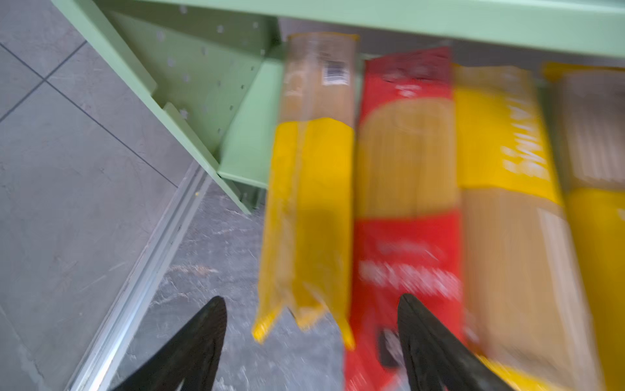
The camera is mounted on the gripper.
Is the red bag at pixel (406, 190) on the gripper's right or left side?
right
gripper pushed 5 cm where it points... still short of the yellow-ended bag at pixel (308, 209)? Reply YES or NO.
YES
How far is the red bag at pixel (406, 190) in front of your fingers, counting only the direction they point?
approx. 3.2 in
